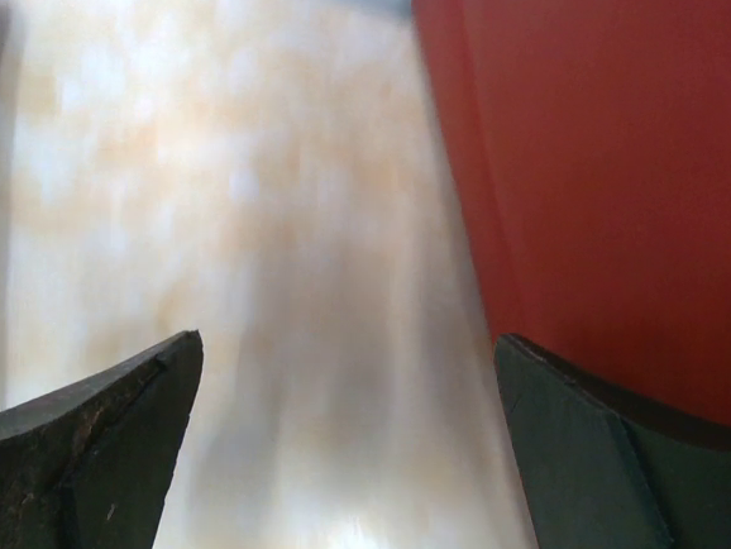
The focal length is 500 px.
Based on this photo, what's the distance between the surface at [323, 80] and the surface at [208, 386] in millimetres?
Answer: 142 millimetres
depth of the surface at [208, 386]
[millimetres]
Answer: 179 millimetres
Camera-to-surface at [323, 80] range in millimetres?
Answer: 225 millimetres
